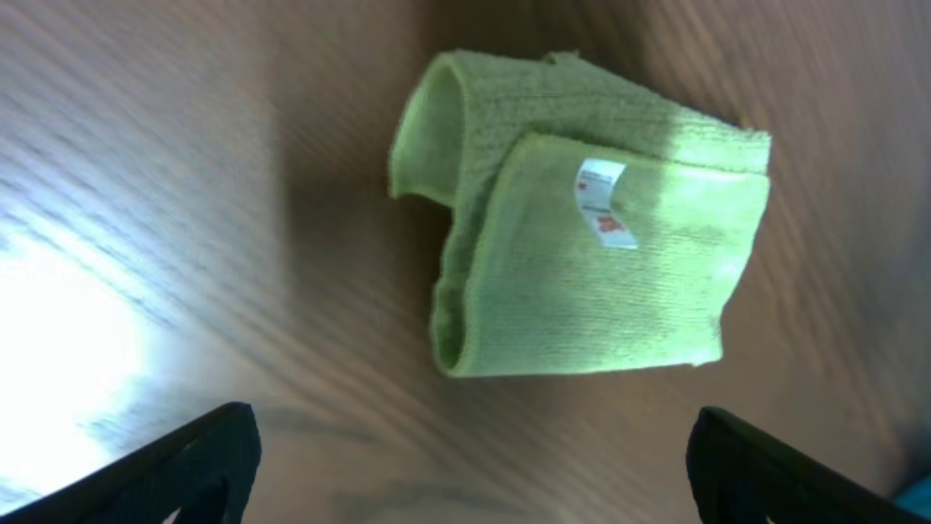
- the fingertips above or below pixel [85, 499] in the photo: above
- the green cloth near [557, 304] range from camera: 7 inches
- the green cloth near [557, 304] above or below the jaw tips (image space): above
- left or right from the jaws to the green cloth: right
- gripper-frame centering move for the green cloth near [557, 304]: 1 inch to the right and 1 inch down
